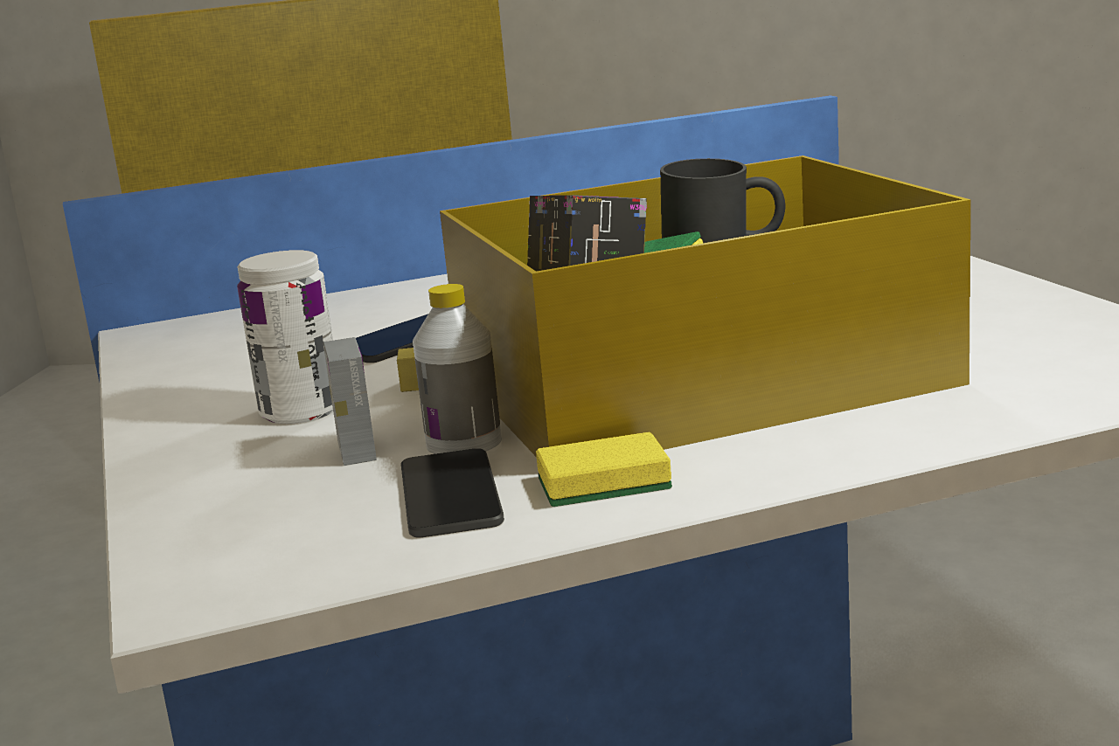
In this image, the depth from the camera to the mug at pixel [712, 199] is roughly 124.6 cm.
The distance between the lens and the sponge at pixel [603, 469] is 105.2 cm.
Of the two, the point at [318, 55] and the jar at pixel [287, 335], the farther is the point at [318, 55].
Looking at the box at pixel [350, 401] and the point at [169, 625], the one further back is the box at pixel [350, 401].
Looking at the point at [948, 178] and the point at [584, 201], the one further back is the point at [948, 178].
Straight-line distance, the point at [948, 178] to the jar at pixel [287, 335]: 318.9 cm.
